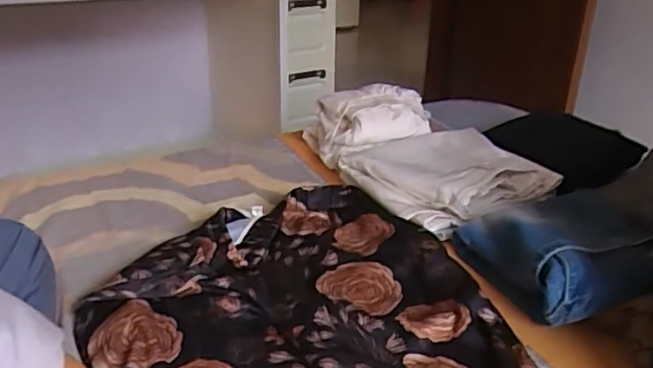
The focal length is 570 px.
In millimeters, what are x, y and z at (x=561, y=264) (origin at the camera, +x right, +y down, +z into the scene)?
(262, 90, 640)

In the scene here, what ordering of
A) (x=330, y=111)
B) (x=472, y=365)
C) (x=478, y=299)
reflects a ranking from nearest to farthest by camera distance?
(x=472, y=365)
(x=478, y=299)
(x=330, y=111)

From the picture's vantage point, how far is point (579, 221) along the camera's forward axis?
0.779m

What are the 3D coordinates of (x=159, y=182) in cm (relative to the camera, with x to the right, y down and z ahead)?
(-28.7, -0.2, 98.6)

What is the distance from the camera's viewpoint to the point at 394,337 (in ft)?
2.076

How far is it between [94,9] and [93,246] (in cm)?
92.4

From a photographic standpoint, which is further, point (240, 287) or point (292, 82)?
point (292, 82)

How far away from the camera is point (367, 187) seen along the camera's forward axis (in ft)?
2.977

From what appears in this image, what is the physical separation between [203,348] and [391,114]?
1.825ft

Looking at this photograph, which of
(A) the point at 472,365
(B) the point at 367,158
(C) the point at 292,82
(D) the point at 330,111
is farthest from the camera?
(C) the point at 292,82

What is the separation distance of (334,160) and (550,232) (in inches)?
15.74

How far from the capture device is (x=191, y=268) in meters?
0.707

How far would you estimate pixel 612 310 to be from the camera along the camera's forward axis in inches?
26.05

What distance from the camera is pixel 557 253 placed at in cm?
65.3

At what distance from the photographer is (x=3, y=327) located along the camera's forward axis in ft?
0.939

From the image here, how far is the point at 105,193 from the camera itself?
93.5 centimetres

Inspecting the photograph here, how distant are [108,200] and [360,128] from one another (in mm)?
439

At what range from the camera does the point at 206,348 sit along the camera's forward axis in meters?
0.623

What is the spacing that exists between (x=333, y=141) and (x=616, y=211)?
1.523 feet

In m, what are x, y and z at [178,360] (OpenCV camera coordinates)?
(-0.158, 0.188, 0.613)

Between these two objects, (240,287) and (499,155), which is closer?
(240,287)

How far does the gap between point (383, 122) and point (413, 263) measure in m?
0.339

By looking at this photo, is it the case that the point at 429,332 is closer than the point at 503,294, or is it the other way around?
the point at 429,332
